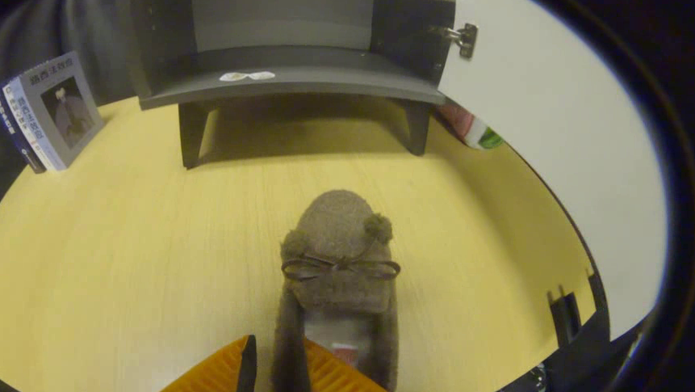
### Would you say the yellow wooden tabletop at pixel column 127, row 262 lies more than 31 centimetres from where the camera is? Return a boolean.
False

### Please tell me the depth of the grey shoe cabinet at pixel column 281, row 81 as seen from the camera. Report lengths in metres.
0.237 metres.

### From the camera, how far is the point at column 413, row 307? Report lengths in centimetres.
Depth: 21.3 centimetres.

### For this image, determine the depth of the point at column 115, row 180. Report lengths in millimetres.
About 267 millimetres from the camera.

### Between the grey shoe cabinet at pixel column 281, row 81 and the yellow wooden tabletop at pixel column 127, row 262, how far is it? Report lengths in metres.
Around 0.261 metres, point to point.

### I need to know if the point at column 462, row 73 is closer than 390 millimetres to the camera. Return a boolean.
True

